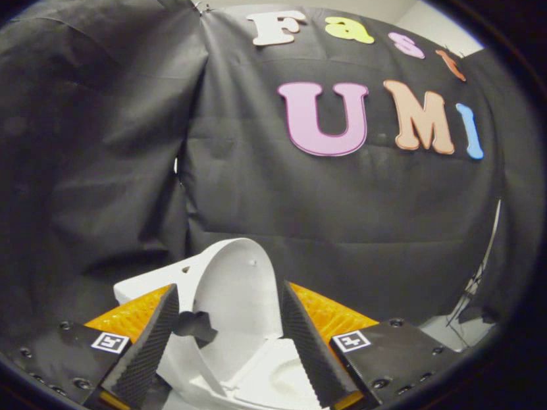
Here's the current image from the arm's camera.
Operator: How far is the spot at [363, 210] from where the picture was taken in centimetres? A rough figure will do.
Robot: 66
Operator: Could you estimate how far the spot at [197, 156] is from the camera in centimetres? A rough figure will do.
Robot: 67
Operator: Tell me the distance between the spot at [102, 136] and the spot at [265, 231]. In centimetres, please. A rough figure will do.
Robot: 57
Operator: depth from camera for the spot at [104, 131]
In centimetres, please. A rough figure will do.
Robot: 34
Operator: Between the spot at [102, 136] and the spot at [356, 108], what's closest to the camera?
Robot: spot at [102, 136]
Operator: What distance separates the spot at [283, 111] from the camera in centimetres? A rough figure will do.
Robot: 66
